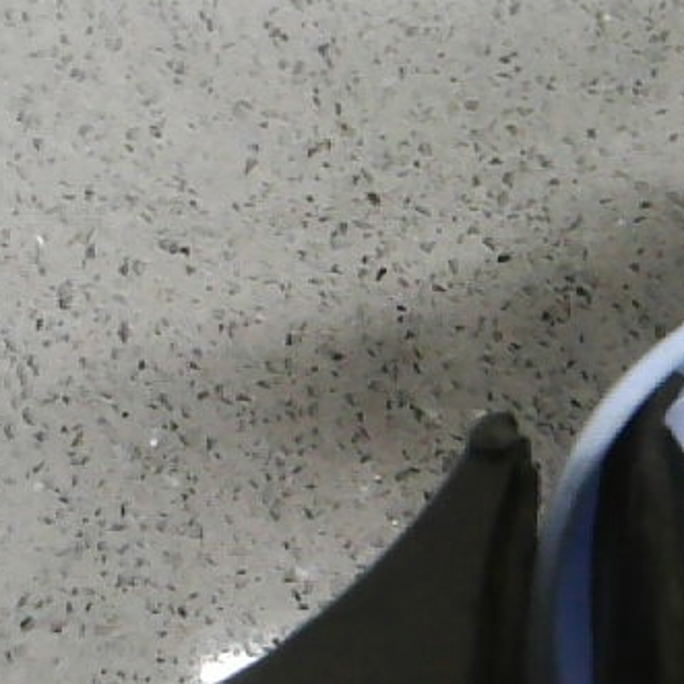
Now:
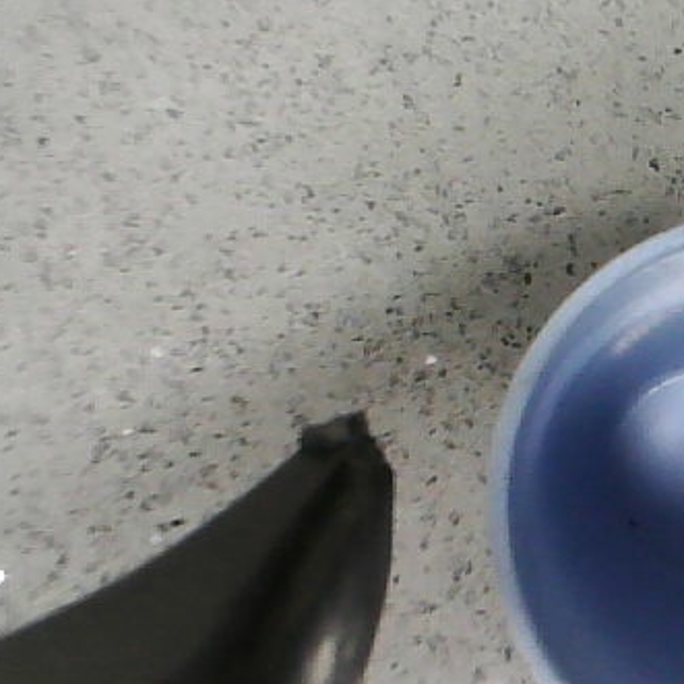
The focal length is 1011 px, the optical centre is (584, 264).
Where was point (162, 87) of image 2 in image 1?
out of view
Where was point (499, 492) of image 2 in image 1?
moved
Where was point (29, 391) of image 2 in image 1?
[676, 167]
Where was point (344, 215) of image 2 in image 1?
out of view
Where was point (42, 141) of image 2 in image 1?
out of view
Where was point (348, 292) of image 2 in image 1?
out of view
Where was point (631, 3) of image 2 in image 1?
out of view
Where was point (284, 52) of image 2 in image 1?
out of view
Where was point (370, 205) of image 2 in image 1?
out of view
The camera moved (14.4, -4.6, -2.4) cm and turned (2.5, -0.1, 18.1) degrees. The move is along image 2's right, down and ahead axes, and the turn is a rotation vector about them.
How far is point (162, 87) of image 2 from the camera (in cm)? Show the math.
In image 1: out of view, so can't triangulate
Depth by eye ≈ 25.3 cm
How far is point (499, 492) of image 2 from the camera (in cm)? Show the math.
In image 1: it moved, so can't triangulate
Depth by eye ≈ 13.0 cm
